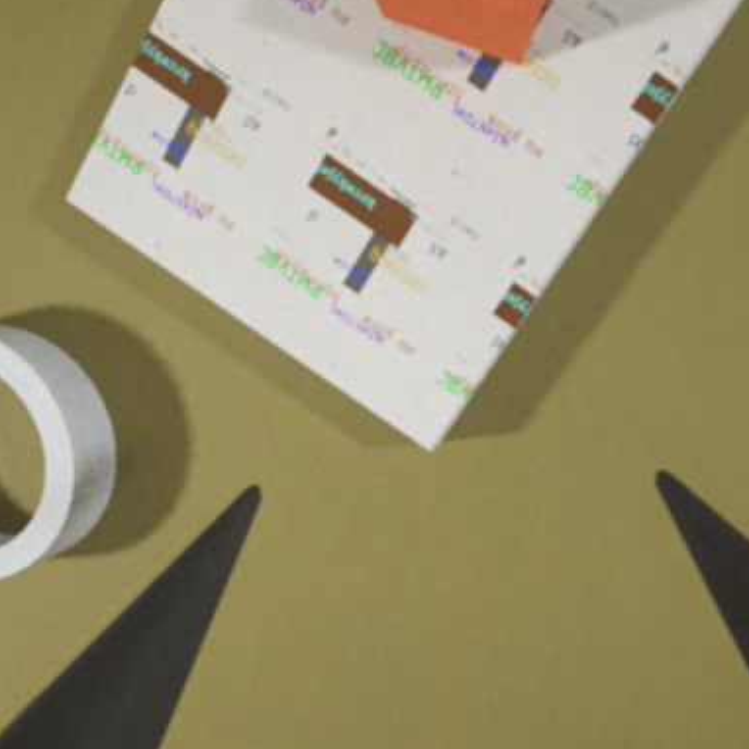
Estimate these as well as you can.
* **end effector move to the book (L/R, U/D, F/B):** Left 1.5 centimetres; up 5.4 centimetres; forward 12.5 centimetres
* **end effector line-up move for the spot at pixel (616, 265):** Right 5.7 centimetres; up 1.3 centimetres
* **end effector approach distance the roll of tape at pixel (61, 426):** 10.5 centimetres
